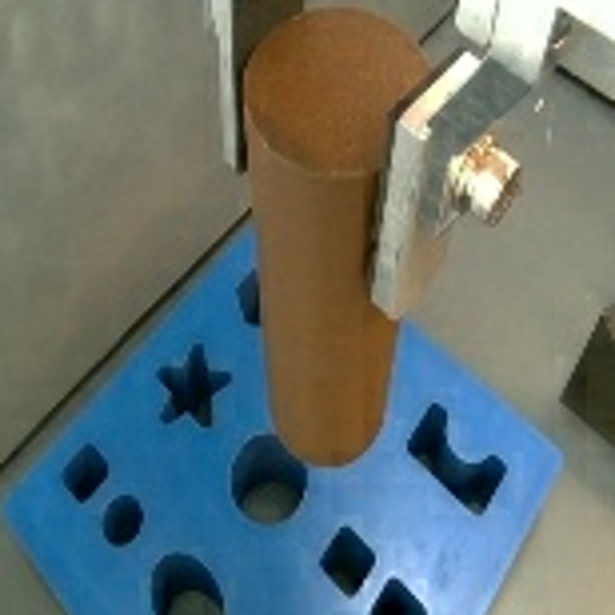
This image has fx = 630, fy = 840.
1. please estimate depth for the blue block near (193, 593)
In mm, please. Roughly is fine.
367mm
2. Which is closest to the camera between point (389, 165) and point (117, 333)?
Point (389, 165)
3. Is point (273, 333) in excess of 300mm from the lens? Write 1 for yes and 0 for no.
0
4. Is point (201, 497) less than 800mm from the camera? Write 1 for yes and 0 for no.
1
5. Which has the larger depth value, point (585, 521) or point (365, 13)?
Point (585, 521)
